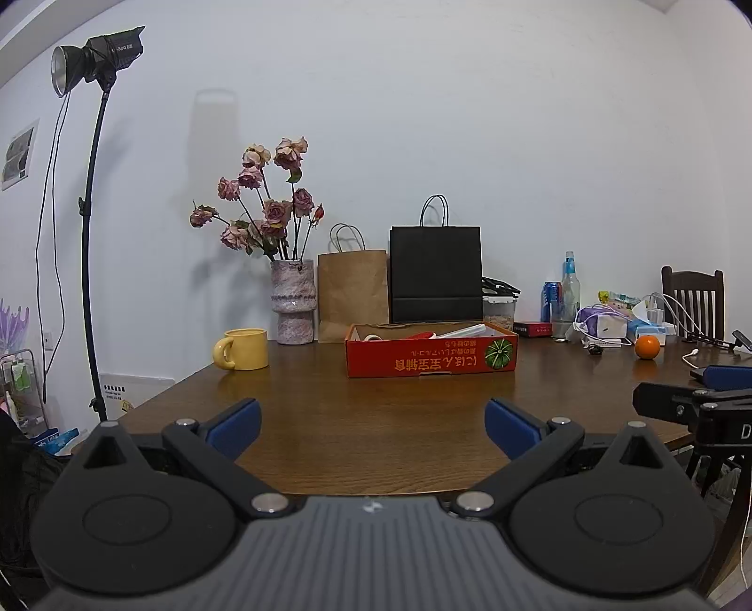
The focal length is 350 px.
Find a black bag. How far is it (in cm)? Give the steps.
Location: (434, 263)
Endpoints: (390, 260), (481, 257)
Span in the image = sqrt((481 - 390)**2 + (260 - 257)**2) = 91 px
Real span ~ 25.8 cm
Distance = focal length * real span / span in the image = 350 * 25.8 / 91 = 99.2 cm
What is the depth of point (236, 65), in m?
1.00
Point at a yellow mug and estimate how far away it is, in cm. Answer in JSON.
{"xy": [241, 351], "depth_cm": 69.2}
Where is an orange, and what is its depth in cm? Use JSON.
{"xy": [646, 347], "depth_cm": 62.1}
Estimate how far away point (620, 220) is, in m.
1.03
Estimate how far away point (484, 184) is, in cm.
103.9
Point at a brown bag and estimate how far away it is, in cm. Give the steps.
Location: (353, 293)
Endpoints: (318, 283), (387, 282)
Span in the image = sqrt((387 - 318)**2 + (283 - 282)**2) = 69 px
Real span ~ 20.8 cm
Distance = focal length * real span / span in the image = 350 * 20.8 / 69 = 105.5 cm
